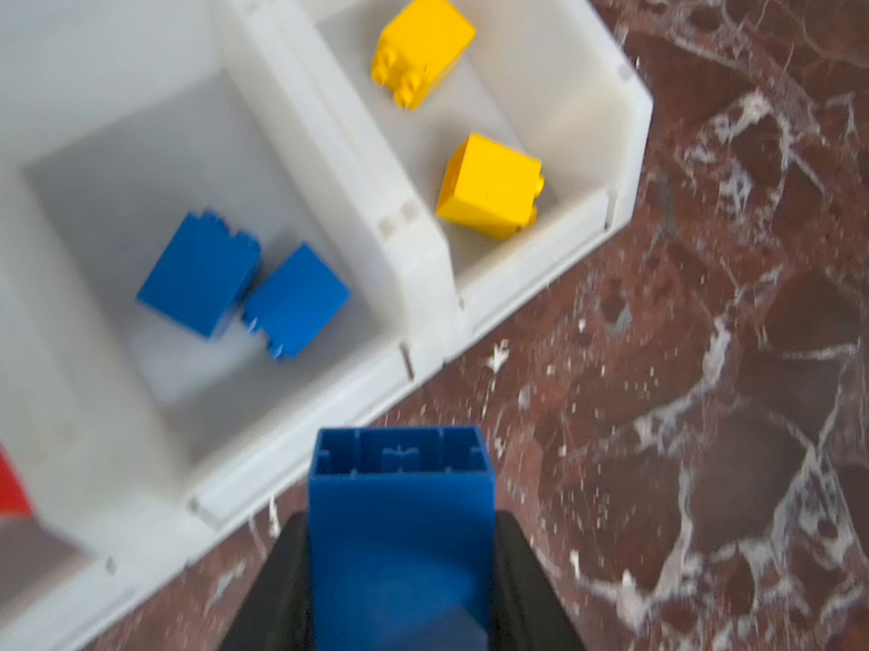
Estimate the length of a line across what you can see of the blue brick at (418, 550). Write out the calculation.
Physical size ≈ 3.0 cm
Opposite edges: (311, 553), (491, 549)
Size in pixels = √((491 − 311)² + (553 − 549)²) = 180 px
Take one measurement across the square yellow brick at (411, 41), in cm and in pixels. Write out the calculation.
Physical size ≈ 3.5 cm
Opposite edges: (391, 21), (445, 75)
Size in pixels = √((445 − 391)² + (75 − 21)²) = 76 px
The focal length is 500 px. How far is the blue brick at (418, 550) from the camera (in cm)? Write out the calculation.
Distance = focal length × physical size ÷ size in pixels = 500 × 3.0 ÷ 180 = 8.3 cm
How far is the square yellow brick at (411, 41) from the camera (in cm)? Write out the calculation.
Distance = focal length × physical size ÷ size in pixels = 500 × 3.5 ÷ 76 = 23.0 cm
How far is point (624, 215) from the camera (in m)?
0.25
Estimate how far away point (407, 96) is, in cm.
25.7
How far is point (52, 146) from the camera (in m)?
0.22
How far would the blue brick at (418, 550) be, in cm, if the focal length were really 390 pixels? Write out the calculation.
Distance = focal length × physical size ÷ size in pixels = 390 × 3.0 ÷ 180 = 6.5 cm
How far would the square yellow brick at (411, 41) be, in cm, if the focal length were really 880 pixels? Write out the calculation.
Distance = focal length × physical size ÷ size in pixels = 880 × 3.5 ÷ 76 = 40.5 cm
